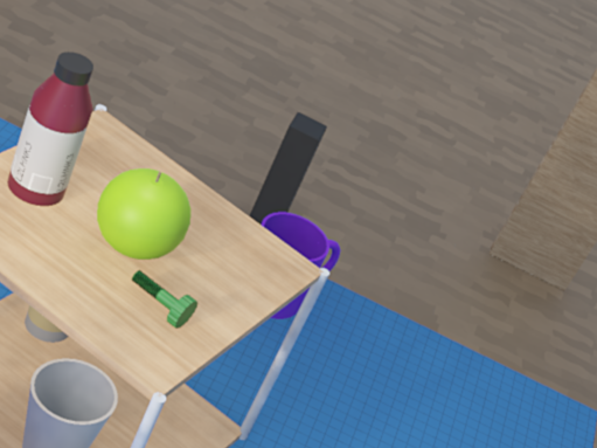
The camera is separated from the cup at pixel (68,400) by 50.0 in.
The camera is separated from the spot at pixel (250,246) by 48.7 in.
The camera is separated from the bolt at pixel (167,300) by 43.7 in.
